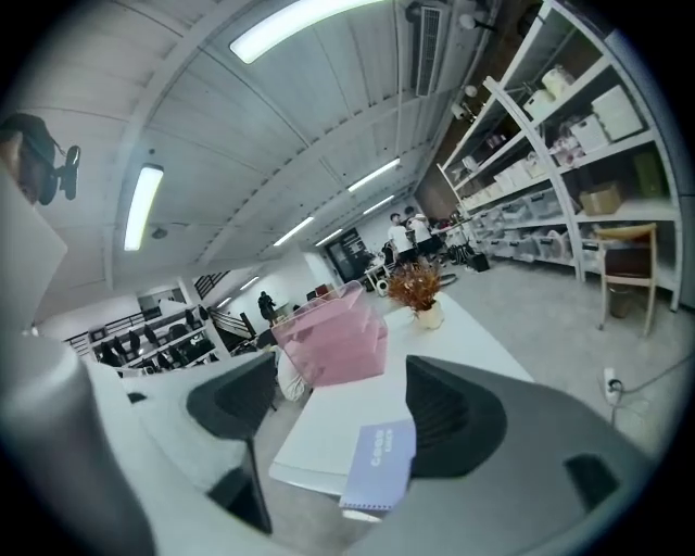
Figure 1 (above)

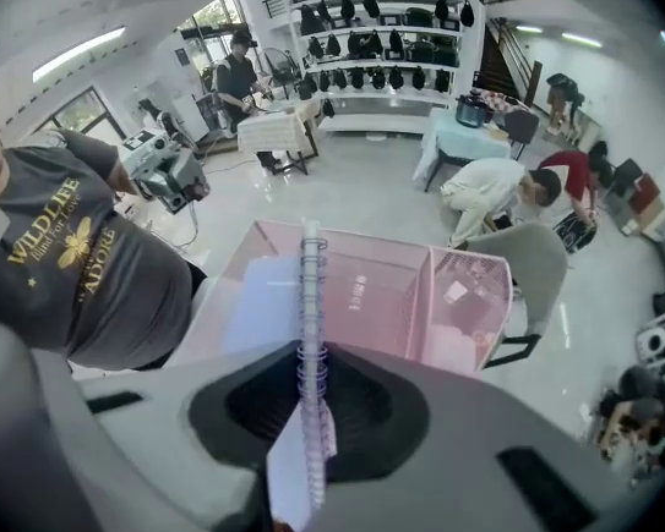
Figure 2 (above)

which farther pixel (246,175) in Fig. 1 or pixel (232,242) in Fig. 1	pixel (232,242) in Fig. 1
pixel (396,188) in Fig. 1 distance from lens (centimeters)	450
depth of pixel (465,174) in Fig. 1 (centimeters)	185
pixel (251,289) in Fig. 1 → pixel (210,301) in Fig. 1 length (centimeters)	193
